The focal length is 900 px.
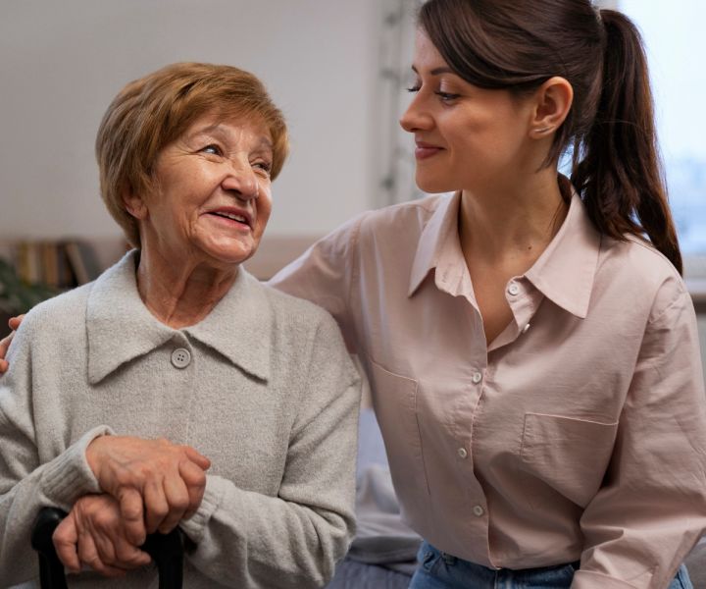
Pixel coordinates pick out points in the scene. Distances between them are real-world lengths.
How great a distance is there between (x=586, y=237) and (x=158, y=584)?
844 mm

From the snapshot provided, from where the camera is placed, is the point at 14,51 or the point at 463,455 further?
the point at 14,51

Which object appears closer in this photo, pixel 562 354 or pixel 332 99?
pixel 562 354

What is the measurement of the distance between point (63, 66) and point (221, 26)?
0.70 m

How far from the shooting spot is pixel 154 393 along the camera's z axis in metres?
1.33

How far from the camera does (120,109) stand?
138 centimetres

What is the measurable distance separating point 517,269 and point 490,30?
1.25 feet

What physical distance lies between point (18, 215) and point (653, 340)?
10.7 feet

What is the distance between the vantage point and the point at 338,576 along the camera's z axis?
6.36 ft

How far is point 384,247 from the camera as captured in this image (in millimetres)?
1570

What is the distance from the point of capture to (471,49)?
51.3 inches

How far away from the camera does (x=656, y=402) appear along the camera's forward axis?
133 centimetres

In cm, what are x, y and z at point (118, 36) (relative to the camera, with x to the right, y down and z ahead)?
(-102, -111, 388)

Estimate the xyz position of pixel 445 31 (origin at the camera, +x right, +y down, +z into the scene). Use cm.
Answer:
(14, -39, 133)

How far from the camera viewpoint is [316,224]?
4086 millimetres

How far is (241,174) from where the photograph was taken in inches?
53.6

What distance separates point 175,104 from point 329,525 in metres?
0.67

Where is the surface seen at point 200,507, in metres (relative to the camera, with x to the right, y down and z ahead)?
(-0.21, 0.29, 1.22)

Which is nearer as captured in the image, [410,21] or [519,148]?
[519,148]

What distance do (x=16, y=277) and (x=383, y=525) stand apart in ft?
6.74

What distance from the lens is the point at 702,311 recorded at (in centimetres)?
388
